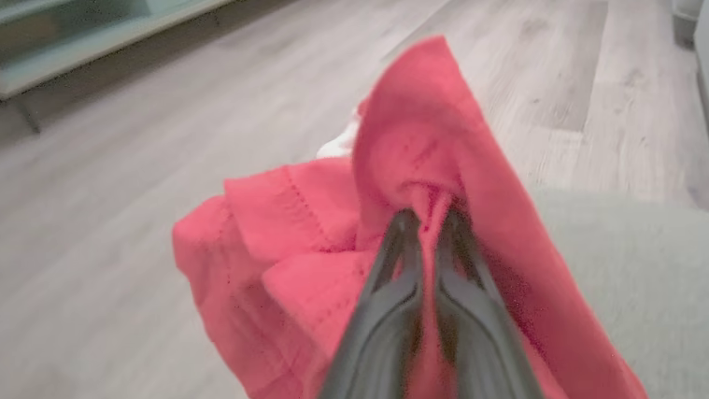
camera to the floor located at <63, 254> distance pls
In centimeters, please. ~100.0cm
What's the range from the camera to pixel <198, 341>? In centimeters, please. ~77.0cm
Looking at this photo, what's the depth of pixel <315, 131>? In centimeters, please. ~126.8cm
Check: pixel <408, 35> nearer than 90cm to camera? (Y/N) N
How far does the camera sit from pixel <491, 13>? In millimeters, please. ~1905mm
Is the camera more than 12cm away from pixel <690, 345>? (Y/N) Y
